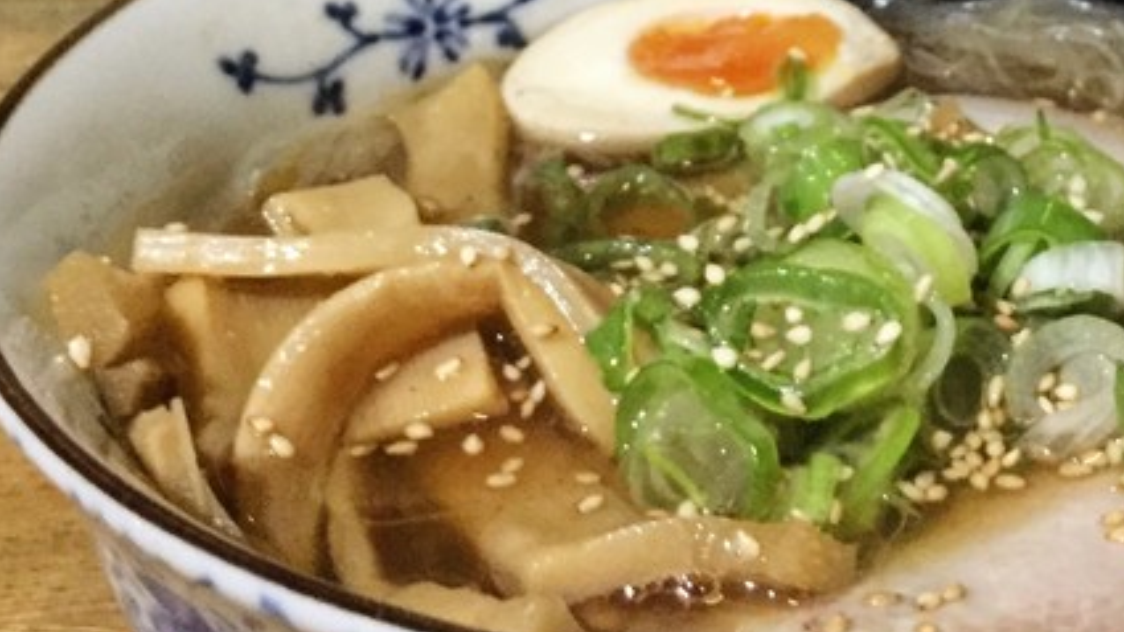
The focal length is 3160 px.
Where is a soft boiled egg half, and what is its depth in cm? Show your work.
Location: (688, 62)
Opposite edges: (503, 93), (879, 30)
Span in the image = √((879 - 503)² + (93 - 30)²) = 381 px
Physical span ≈ 5.0 cm
Depth = focal length · physical span / span in the image = 3160 · 5.0 / 381 = 41.5 cm
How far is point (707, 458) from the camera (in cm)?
32.5
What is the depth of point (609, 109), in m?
0.407
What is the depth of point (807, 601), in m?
0.319
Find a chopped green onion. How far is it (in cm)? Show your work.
Location: (813, 329)
Opposite edges: (707, 329), (919, 329)
Span in the image = 919 - 707 = 212 px
Physical span ≈ 2.2 cm
Depth = focal length · physical span / span in the image = 3160 · 2.2 / 212 = 32.8 cm
